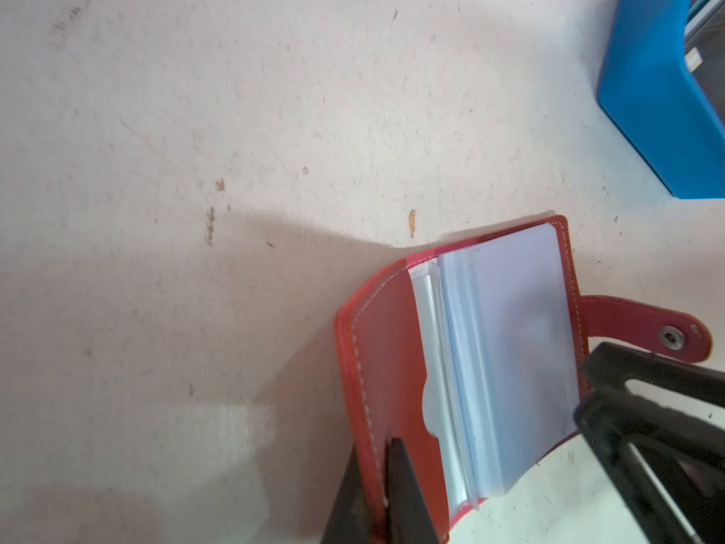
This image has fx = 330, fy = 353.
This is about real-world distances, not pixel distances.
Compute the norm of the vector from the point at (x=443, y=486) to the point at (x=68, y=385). 0.122 meters.
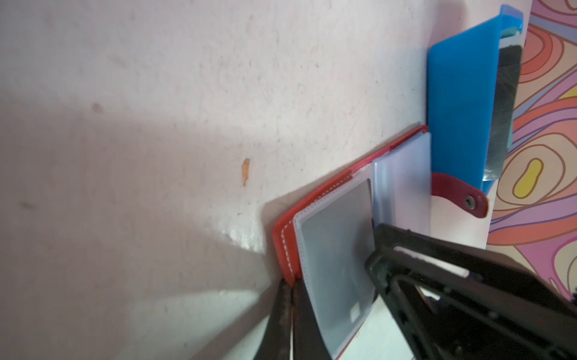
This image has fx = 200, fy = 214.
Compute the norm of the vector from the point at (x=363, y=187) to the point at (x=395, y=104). 0.063 meters.
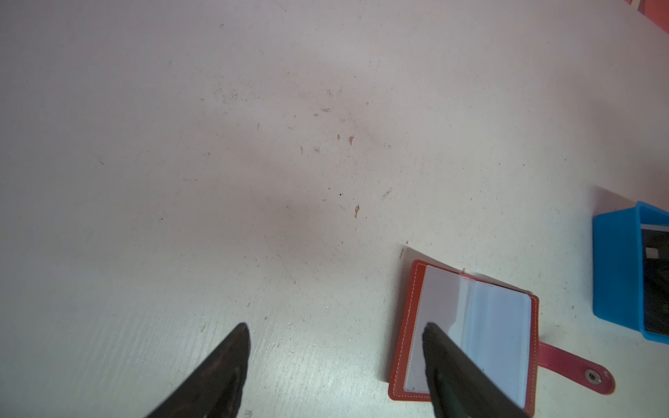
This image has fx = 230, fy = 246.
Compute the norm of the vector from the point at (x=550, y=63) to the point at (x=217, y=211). 0.441 meters.
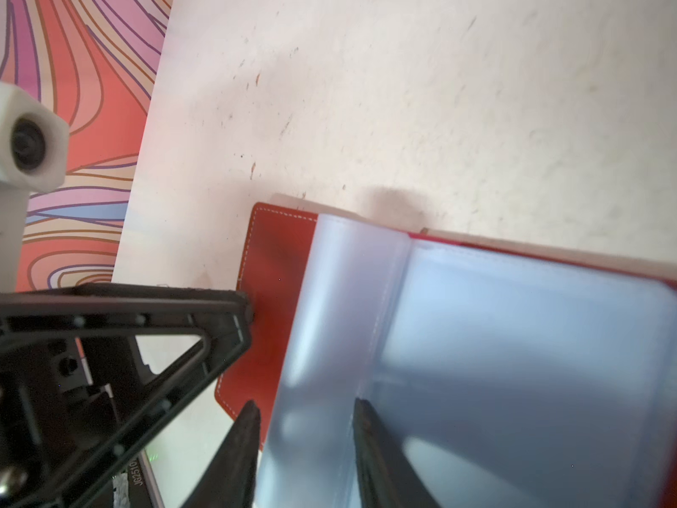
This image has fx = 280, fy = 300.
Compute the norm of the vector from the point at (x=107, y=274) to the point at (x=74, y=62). 0.295 meters.
